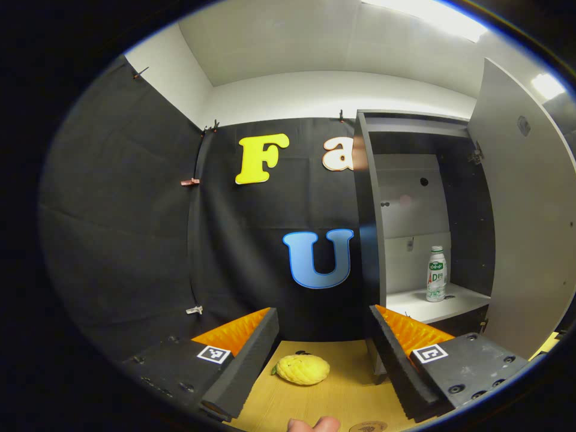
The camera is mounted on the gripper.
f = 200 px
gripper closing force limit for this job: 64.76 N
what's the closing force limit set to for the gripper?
64.76 N
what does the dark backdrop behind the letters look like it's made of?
black fabric
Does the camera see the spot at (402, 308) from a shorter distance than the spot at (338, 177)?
yes
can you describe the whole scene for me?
two black gripper fingers with orange pads and square markers reach over a light wooden surface with a yellow, lumpy, fruit-like object on it. behind them is a black backdrop with a few big colorful letters, and on the right there's an open cabinet with a white bottle on a shelf. a bit of someone's fingers shows at the bottom edge.
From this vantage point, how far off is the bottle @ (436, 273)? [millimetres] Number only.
431
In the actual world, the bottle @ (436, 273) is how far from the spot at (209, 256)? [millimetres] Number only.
974
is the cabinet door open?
yes, the cabinet door is swung open.
